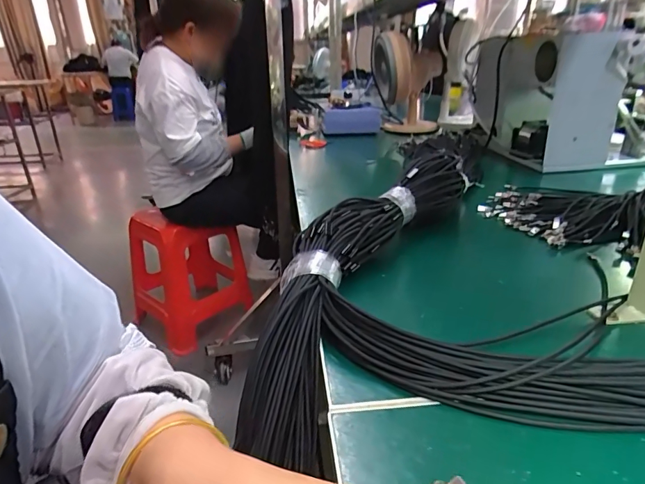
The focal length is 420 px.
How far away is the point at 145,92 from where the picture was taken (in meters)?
1.220

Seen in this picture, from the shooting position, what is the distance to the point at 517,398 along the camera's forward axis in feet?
1.009

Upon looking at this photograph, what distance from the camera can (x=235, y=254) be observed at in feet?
5.470

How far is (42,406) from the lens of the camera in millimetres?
226

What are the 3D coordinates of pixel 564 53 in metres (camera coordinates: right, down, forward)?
(0.497, -0.385, 0.869)

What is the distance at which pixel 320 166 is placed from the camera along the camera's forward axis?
4.376 ft

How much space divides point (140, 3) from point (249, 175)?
5.333 ft

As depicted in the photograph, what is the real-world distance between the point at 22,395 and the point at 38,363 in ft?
0.051

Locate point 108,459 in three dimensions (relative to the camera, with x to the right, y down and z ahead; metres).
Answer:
(-0.105, 0.107, 0.209)

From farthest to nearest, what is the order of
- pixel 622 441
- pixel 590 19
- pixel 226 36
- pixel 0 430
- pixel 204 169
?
pixel 204 169 > pixel 226 36 > pixel 590 19 > pixel 622 441 > pixel 0 430

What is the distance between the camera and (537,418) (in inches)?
11.76

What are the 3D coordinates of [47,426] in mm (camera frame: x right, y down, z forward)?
(-155, 104, 240)

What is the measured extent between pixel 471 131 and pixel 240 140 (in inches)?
27.29

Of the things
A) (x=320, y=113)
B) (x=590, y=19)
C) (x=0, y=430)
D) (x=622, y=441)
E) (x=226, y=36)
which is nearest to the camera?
(x=0, y=430)

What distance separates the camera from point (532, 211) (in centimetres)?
66.8

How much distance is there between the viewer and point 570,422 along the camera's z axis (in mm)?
296

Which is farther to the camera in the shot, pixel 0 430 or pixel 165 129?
pixel 165 129

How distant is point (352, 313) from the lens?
38.0 cm

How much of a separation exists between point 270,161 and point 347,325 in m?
0.950

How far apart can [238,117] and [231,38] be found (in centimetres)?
23.0

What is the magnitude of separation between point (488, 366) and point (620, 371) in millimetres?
96

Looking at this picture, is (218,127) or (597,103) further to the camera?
(218,127)

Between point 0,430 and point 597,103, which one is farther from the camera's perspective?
point 597,103
